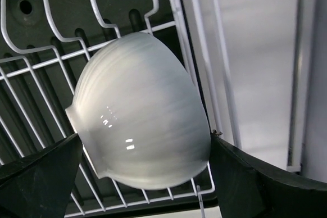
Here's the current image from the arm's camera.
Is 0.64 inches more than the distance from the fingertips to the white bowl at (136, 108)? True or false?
false
